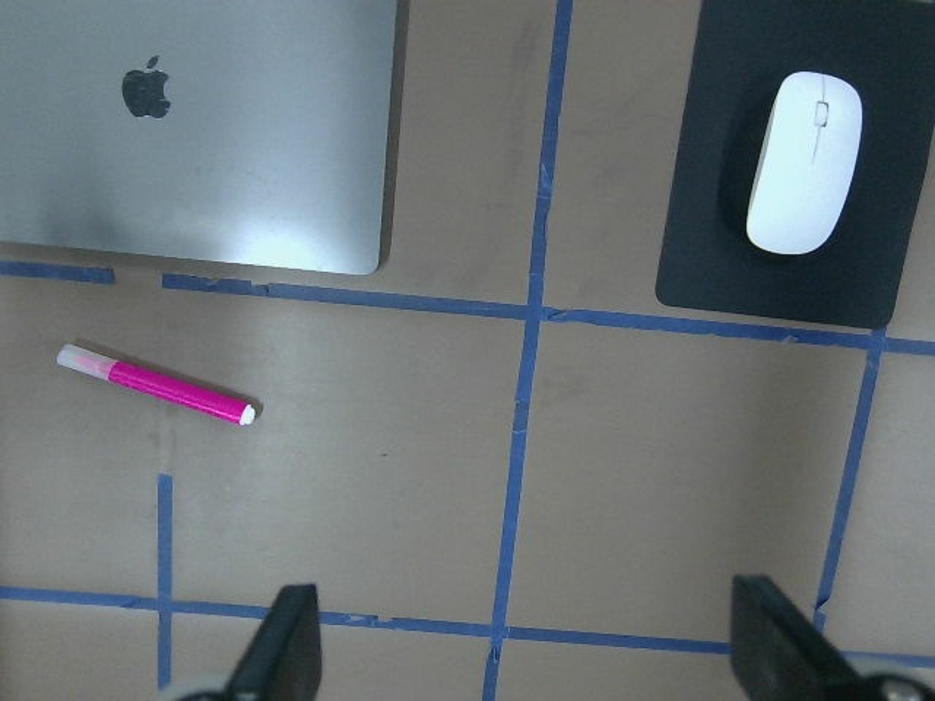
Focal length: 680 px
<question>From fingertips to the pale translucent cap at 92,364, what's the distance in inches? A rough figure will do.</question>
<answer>16 inches</answer>
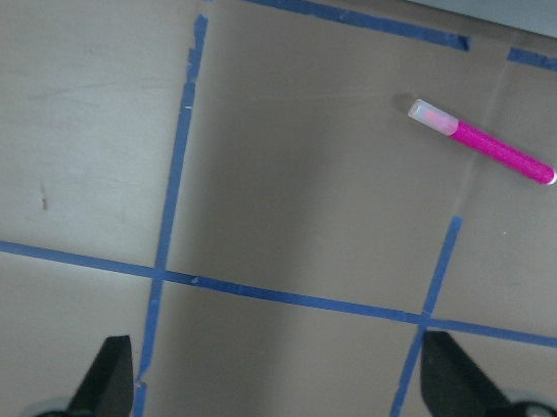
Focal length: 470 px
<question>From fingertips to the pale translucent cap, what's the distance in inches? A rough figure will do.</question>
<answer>11 inches</answer>
